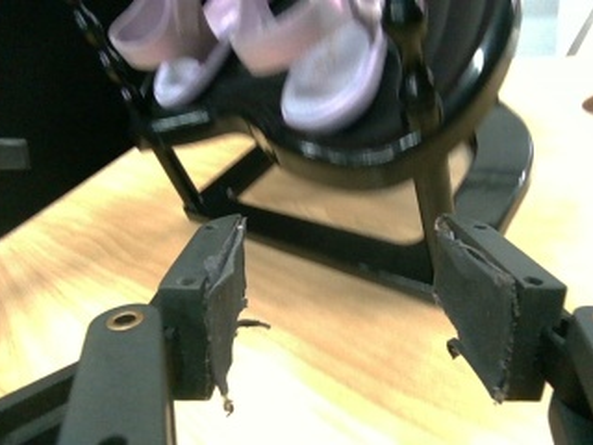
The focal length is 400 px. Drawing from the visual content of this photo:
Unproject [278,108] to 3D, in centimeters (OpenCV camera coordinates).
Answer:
(-0.9, -6.1, 21.7)

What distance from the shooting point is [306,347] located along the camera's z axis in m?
0.231

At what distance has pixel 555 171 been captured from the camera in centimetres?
26.8

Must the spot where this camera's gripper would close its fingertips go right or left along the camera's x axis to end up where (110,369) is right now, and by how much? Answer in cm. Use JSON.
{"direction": "left", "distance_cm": 3.8}

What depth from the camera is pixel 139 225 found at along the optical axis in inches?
16.20

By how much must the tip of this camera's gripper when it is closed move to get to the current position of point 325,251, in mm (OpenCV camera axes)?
(8, 13, 159)

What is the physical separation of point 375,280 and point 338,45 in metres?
0.136

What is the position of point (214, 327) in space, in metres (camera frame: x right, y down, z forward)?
(-0.016, 0.020, 0.077)

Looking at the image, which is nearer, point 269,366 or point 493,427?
point 493,427

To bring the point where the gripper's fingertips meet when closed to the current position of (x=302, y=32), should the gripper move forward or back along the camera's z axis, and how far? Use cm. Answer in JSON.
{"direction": "forward", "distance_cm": 6.2}

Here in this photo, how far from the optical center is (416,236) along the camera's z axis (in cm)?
26.8

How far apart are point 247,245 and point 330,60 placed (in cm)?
17.2

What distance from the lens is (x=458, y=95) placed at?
0.513 ft

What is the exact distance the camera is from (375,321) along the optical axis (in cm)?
22.8

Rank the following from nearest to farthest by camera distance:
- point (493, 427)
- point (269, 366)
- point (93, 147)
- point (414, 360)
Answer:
1. point (493, 427)
2. point (414, 360)
3. point (269, 366)
4. point (93, 147)

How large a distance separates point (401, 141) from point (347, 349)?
0.119m

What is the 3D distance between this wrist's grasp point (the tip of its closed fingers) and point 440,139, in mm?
76

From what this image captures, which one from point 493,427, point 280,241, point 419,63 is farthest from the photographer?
point 280,241

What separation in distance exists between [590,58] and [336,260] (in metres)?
0.317

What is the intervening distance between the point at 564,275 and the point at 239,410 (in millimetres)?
187

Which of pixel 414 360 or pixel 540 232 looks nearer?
pixel 414 360

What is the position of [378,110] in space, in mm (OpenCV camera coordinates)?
(37, -51, 181)

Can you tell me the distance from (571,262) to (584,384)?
18.6 cm

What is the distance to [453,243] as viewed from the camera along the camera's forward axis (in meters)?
0.096

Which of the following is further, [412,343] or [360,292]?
[360,292]

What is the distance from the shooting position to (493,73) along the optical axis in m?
0.158

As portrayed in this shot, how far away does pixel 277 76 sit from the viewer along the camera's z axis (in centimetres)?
23.8
